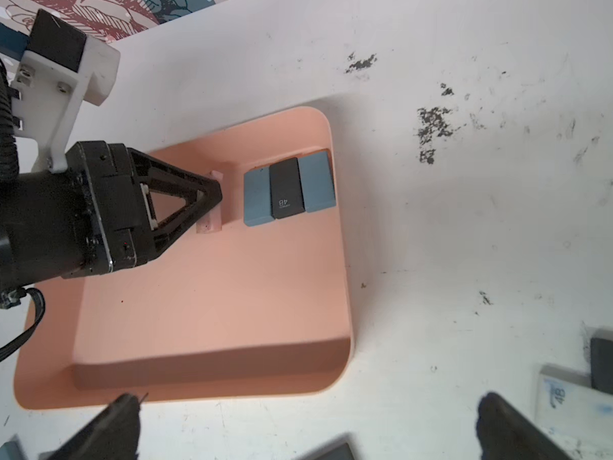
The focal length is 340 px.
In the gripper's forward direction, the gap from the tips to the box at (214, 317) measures 14.7 cm.
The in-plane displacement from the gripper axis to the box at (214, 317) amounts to 7.6 cm left and 9.9 cm down.
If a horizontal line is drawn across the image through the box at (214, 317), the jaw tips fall below it.
